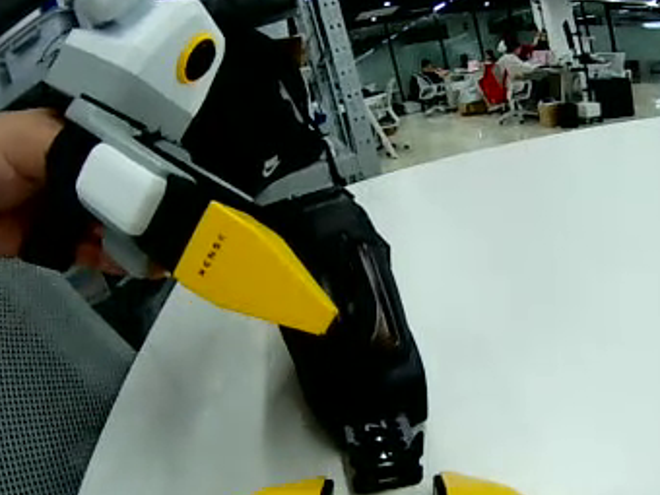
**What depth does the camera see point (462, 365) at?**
17.1 centimeters

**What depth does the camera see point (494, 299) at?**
21.0 centimeters

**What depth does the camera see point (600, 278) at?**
19.4 centimeters

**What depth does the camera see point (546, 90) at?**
395.5 centimeters

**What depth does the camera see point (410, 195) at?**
43.1 centimeters

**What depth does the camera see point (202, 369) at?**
23.5 centimeters

